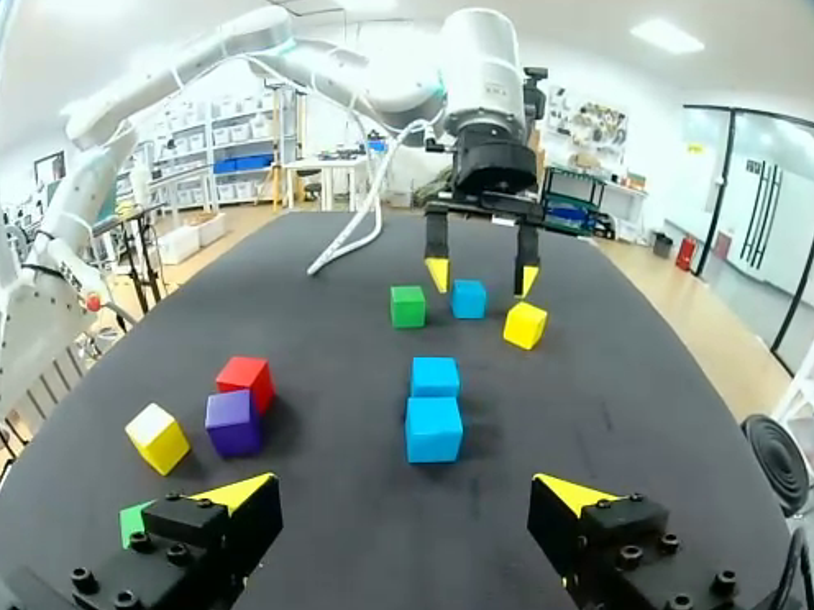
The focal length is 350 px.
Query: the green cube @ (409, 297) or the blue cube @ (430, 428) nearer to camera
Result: The blue cube.
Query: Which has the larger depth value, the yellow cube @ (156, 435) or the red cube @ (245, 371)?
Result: The red cube.
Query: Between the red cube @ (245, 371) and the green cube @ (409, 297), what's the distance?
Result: 166 millimeters.
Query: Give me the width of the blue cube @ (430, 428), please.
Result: 32 millimeters.
